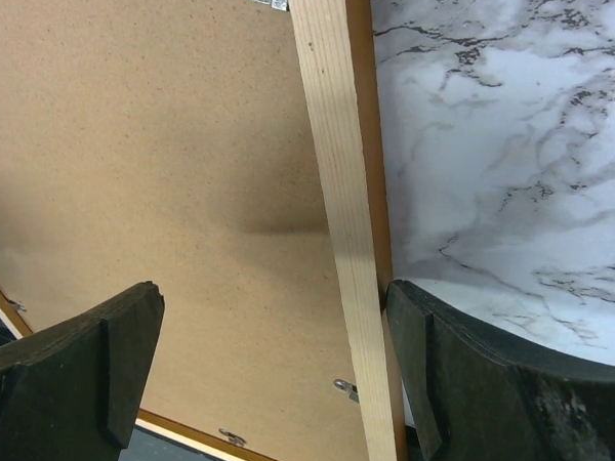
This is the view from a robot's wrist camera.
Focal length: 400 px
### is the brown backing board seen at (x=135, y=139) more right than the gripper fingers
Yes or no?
No.

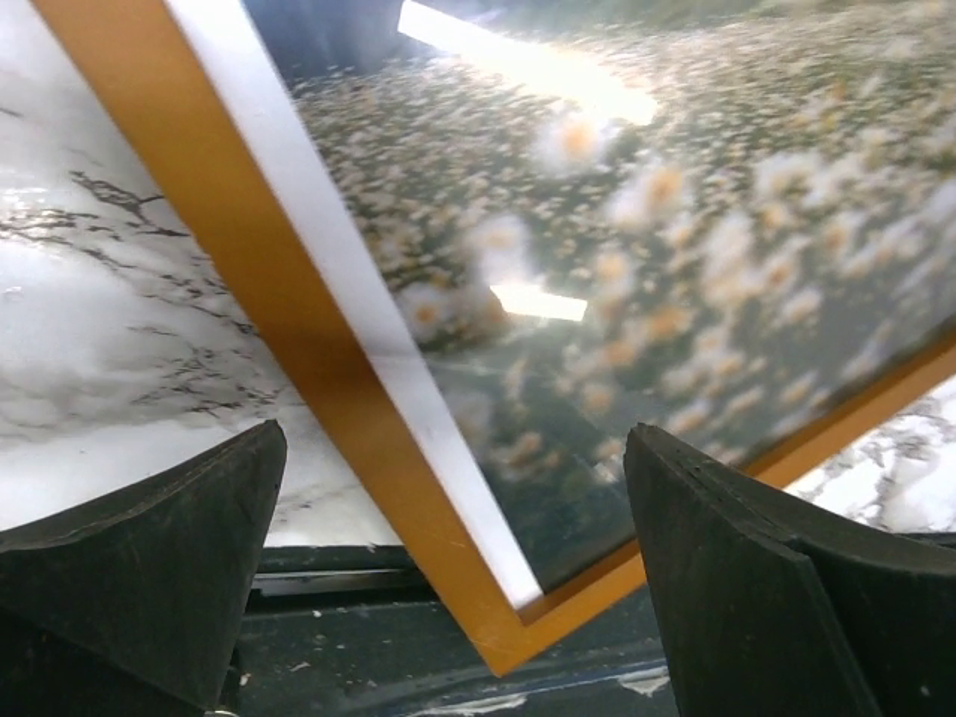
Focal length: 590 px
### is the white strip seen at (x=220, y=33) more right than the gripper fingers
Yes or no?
No.

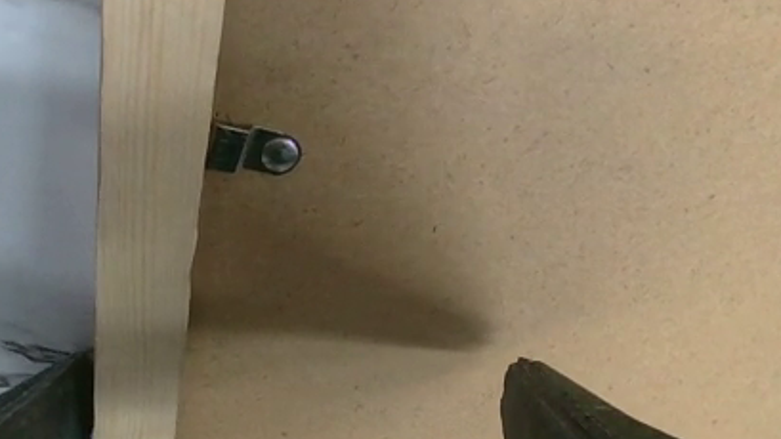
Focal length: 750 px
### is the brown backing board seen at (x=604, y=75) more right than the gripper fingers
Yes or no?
Yes.

